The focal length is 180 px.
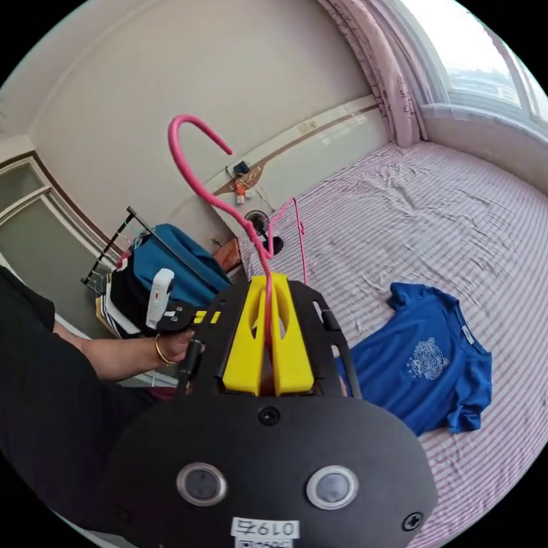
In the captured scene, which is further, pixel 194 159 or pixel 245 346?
pixel 194 159

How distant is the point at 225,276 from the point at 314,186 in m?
1.02

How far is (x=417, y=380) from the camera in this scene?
0.38 metres

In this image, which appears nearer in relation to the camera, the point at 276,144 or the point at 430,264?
the point at 430,264

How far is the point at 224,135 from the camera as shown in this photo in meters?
1.13

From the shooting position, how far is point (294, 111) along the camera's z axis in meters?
1.09

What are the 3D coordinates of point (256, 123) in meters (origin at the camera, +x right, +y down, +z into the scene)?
(-0.131, -1.151, 1.116)

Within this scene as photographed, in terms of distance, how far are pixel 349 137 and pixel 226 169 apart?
106.6cm

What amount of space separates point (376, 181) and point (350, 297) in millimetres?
910

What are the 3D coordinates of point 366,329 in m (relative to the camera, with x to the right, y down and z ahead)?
(0.333, 0.196, 0.587)

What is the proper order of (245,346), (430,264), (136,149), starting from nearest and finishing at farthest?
1. (245,346)
2. (430,264)
3. (136,149)

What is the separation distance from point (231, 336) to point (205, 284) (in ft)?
3.39

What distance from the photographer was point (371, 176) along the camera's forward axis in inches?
43.69

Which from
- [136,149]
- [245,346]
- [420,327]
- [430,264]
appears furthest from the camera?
[136,149]

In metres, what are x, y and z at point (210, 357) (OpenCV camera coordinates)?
(-0.025, 0.033, 0.065)

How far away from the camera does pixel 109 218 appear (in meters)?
1.26

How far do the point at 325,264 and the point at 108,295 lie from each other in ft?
3.76

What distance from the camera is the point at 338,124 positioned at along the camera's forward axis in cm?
114.3

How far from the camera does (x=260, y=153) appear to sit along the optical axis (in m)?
1.24

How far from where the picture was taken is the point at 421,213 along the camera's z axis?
0.73 m

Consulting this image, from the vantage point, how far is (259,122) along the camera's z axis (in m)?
1.12

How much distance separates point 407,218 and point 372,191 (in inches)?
14.49

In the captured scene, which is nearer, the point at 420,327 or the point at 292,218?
the point at 420,327
